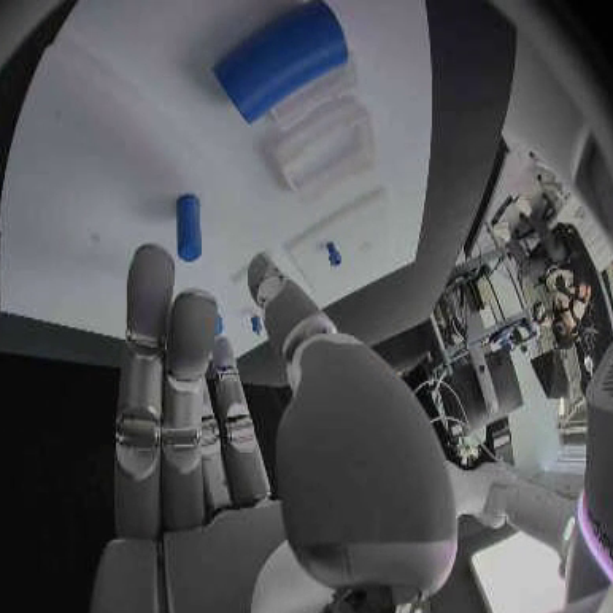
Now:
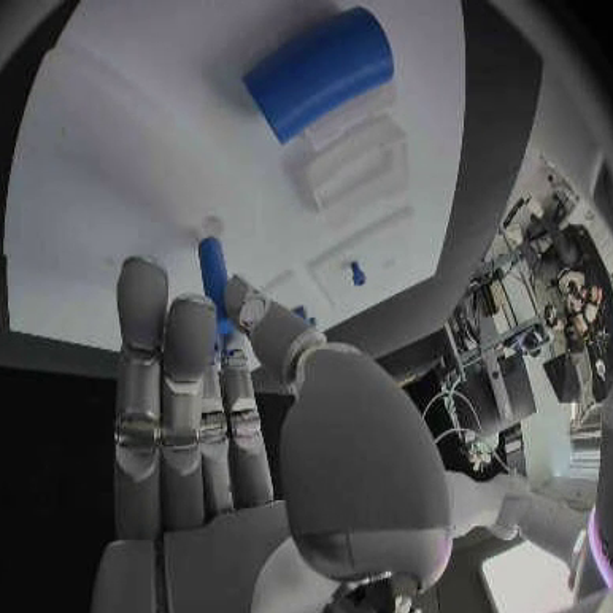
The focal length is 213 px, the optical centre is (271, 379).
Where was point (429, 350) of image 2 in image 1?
[416, 344]
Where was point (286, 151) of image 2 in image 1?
[257, 133]
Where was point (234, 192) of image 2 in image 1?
[210, 173]
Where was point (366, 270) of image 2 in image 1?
[342, 253]
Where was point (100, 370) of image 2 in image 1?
[86, 355]
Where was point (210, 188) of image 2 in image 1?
[188, 169]
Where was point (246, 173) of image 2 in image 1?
[221, 155]
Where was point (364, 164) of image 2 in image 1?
[333, 145]
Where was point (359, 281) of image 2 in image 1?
[336, 264]
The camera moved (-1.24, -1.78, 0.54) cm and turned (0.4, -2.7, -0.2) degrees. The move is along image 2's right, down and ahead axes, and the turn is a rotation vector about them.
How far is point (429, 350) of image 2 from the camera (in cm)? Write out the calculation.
In image 1: (416, 344)
Lens distortion: too large to triangulate
Depth by eye ≈ 118.3 cm
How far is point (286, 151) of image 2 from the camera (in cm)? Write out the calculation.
In image 1: (257, 133)
Lens distortion: too large to triangulate
Depth by eye ≈ 9.7 cm
